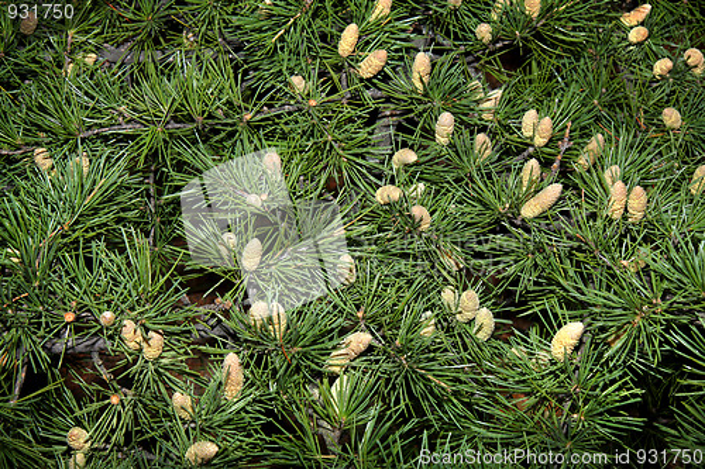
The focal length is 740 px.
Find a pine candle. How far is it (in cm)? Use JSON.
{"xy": [231, 376], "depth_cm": 62.0}
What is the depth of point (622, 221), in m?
0.667
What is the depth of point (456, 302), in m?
0.659
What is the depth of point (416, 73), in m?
0.703
